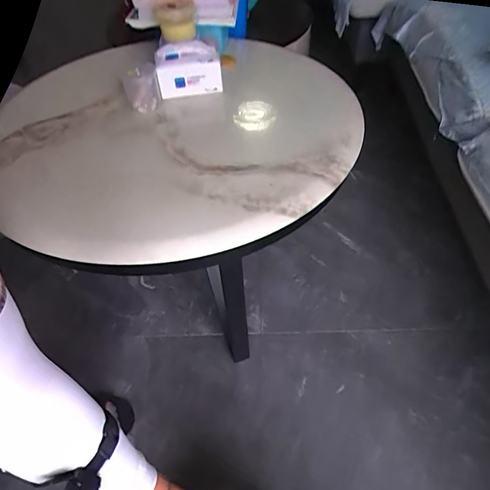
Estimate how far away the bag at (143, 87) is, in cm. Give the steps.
Opposite edges: (135, 67), (149, 112)
True size ~ 10.7 cm
Size in pixels = sqrt((149 - 135)**2 + (112 - 67)**2) = 47 px
Focal length ~ 390 px
Distance = focal length * true size / size in pixels = 390 * 10.7 / 47 = 88.8 cm
